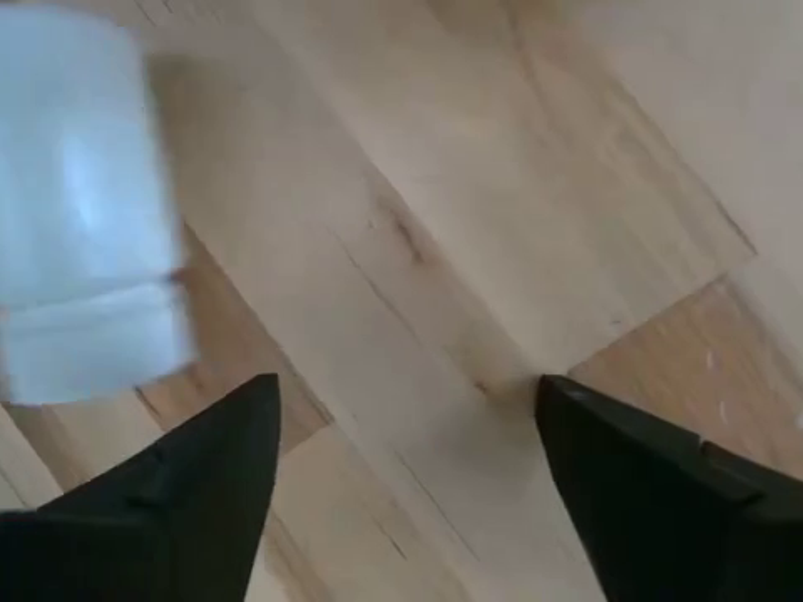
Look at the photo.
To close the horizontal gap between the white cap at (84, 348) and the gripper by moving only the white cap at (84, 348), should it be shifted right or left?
right
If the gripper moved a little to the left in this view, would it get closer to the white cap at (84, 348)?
yes
